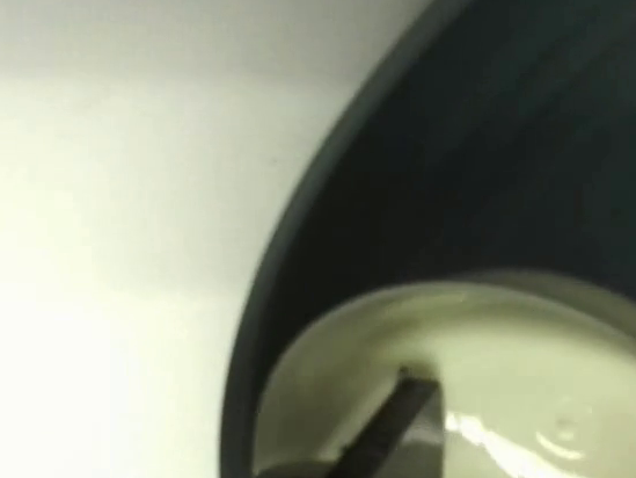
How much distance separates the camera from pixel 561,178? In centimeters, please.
It's about 13.0 centimeters away.
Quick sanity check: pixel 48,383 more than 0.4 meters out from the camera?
No
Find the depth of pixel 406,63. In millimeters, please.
Depth: 127 millimeters.
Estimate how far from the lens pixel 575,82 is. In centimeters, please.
That's 12.2 centimeters.
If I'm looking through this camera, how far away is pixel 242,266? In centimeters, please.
Its depth is about 16.1 centimeters.
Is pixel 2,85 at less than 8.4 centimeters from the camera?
No
